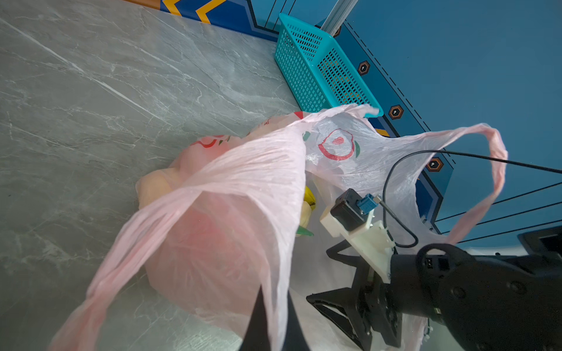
How much distance separates the camera from the spot at pixel (81, 54), in cm? Number only.

33.2

The spot at pixel (206, 92) vs the spot at pixel (422, 331), which is nearer the lens?

spot at pixel (422, 331)

How far does the spot at pixel (380, 330) lie from the point of view of this shot, in cm? Number only.

20.5

Distance of the spot at pixel (433, 115) from the lens, in cm? Number only.

59.3

